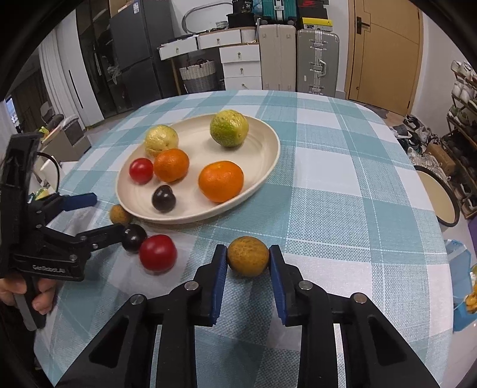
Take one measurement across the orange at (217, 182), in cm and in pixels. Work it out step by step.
True size ≈ 4.0 cm
Endpoints: (202, 191), (241, 169)
Size in pixels = √((241 - 202)² + (191 - 169)²) = 45 px
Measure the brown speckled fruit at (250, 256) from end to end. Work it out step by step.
True size ≈ 2.7 cm
Endpoints: (229, 246), (266, 265)
Size in pixels = √((266 - 229)² + (265 - 246)²) = 42 px
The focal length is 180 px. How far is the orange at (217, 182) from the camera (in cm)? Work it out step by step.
Depth = focal length · true size / size in pixels = 180 · 4.0 / 45 = 16.0 cm
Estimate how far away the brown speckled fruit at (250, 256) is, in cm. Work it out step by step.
Depth = focal length · true size / size in pixels = 180 · 2.7 / 42 = 11.6 cm
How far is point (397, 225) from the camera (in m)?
0.140
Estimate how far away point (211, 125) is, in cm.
21.0
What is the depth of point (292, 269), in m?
0.092
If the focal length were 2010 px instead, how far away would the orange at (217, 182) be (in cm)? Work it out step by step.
Depth = focal length · true size / size in pixels = 2010 · 4.0 / 45 = 178.7 cm
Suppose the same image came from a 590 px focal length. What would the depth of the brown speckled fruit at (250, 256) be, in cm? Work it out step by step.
Depth = focal length · true size / size in pixels = 590 · 2.7 / 42 = 37.9 cm
